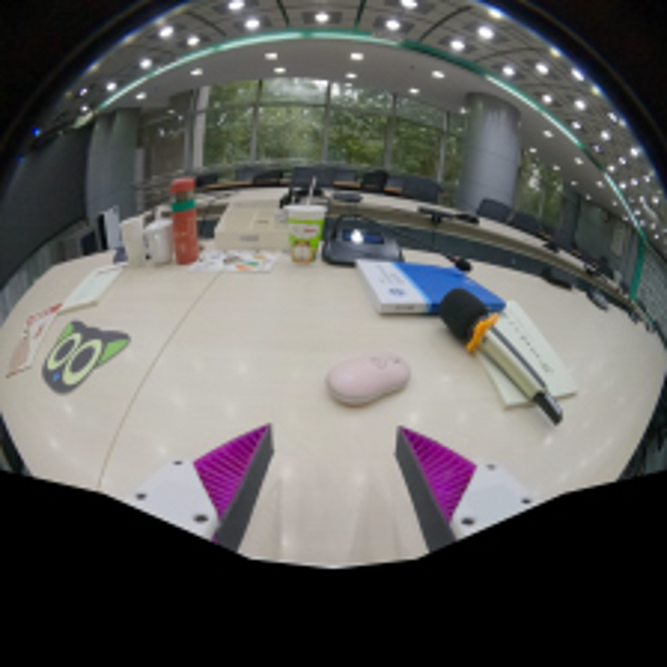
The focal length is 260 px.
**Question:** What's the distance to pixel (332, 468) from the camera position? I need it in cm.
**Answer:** Approximately 21.5 centimeters.

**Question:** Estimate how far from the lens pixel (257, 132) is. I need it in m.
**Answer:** 3.656 meters, roughly.

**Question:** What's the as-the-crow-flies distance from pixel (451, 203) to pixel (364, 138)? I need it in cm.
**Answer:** Around 225.9 centimeters, point to point.

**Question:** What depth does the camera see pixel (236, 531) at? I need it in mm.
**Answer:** Somewhere near 74 millimeters.

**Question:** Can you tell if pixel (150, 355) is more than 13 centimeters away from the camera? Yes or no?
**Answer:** yes

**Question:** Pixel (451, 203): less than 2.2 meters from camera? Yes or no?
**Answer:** no

